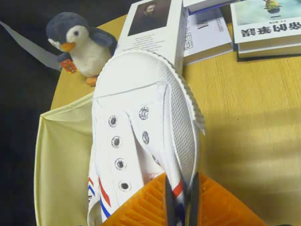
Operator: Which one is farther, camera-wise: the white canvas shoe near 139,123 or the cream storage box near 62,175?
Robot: cream storage box
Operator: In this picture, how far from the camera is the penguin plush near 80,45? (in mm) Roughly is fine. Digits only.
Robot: 492
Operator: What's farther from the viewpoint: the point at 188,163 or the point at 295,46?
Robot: point at 295,46
